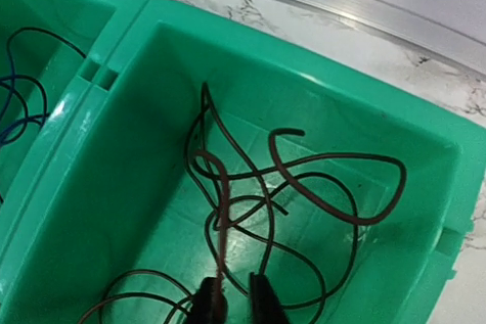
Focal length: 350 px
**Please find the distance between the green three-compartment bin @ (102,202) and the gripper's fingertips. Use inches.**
2.4 inches

